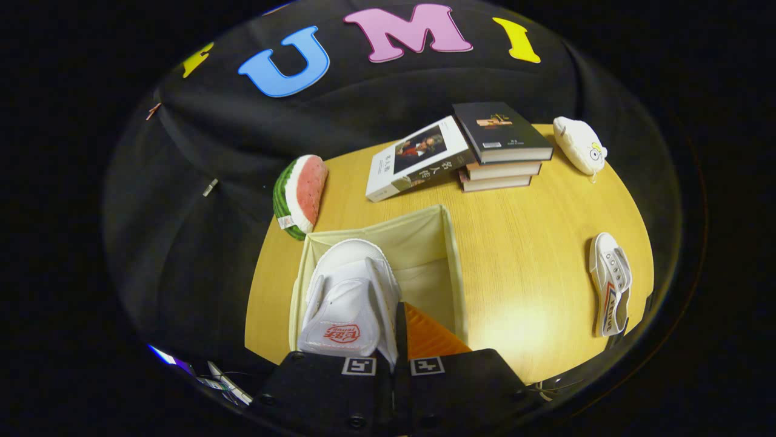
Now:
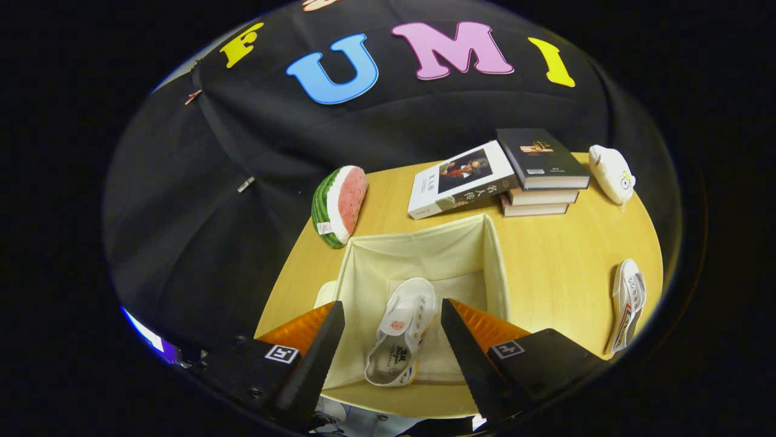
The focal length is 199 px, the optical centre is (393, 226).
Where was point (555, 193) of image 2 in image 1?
[516, 166]
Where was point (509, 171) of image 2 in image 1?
[463, 146]
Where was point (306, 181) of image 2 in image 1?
[268, 174]
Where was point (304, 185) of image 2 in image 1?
[266, 179]
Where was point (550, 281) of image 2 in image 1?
[518, 256]
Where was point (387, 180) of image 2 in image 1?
[346, 164]
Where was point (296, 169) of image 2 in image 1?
[256, 164]
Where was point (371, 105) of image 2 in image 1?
[325, 93]
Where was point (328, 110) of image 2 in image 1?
[281, 103]
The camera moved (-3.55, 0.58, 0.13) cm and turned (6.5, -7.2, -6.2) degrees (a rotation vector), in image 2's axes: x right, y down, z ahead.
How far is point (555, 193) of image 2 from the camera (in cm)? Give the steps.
In image 1: (516, 166)
Lens distortion: too large to triangulate
Estimated depth ≈ 31.1 cm
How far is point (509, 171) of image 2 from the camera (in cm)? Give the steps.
In image 1: (463, 146)
Lens distortion: too large to triangulate
Estimated depth ≈ 33.3 cm
